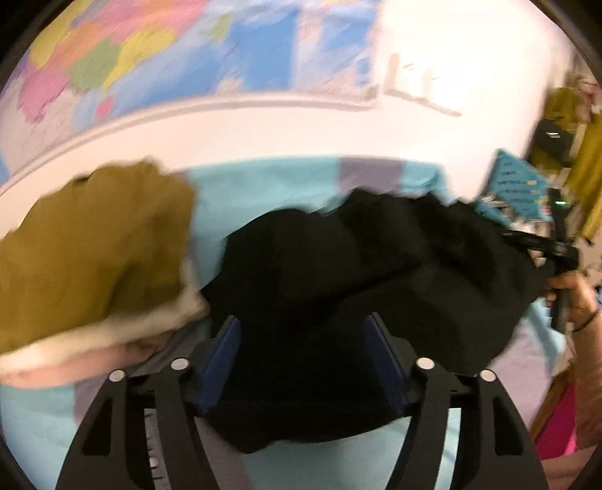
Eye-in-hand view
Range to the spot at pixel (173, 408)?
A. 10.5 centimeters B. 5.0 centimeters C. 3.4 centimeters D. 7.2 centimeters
B.
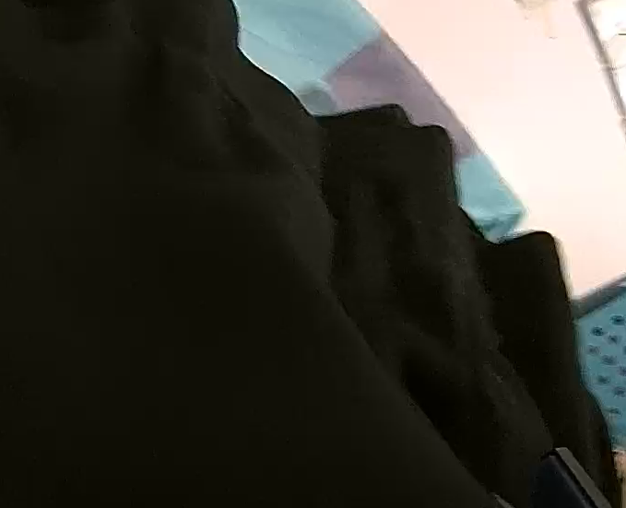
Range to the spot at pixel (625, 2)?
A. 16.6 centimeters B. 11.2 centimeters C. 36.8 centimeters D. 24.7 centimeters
C.
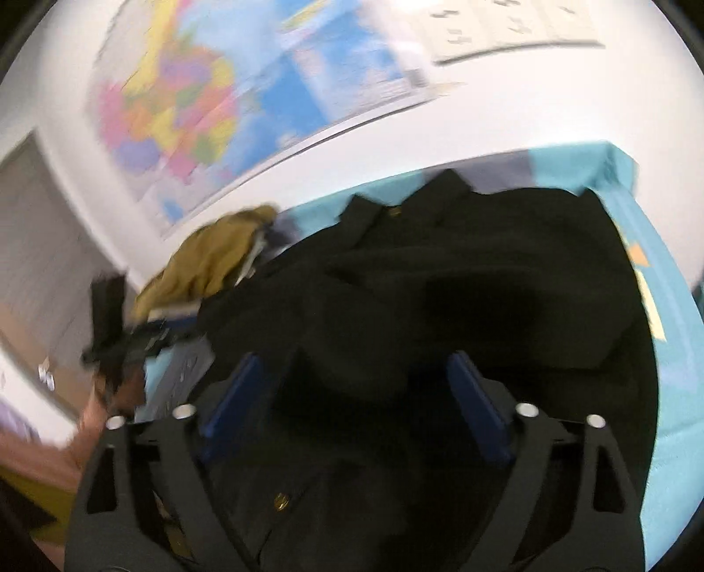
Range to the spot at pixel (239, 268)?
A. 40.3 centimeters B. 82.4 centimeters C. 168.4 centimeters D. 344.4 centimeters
A.
